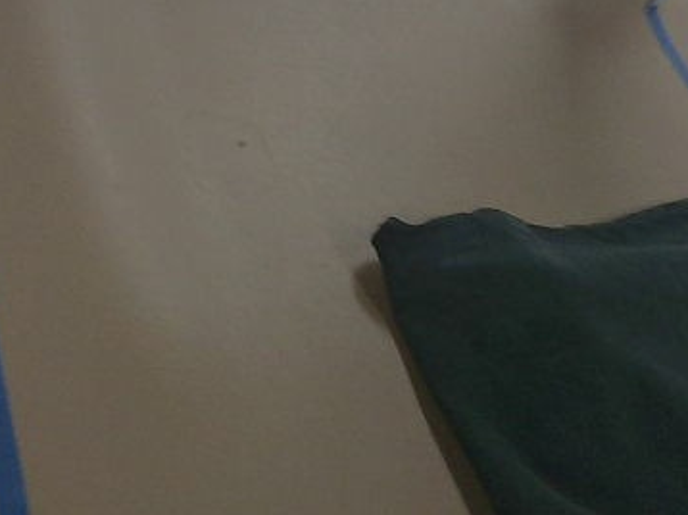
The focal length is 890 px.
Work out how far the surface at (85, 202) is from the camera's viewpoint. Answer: Looks like 364 millimeters.
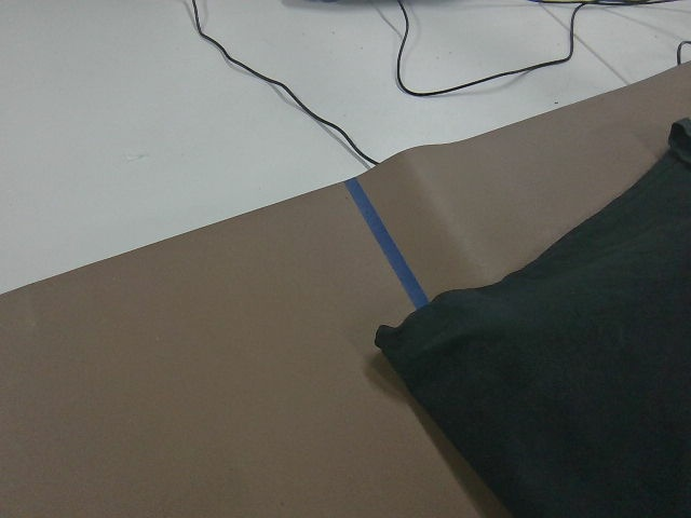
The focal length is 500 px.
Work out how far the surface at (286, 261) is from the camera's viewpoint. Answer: Looks like 346 millimeters.
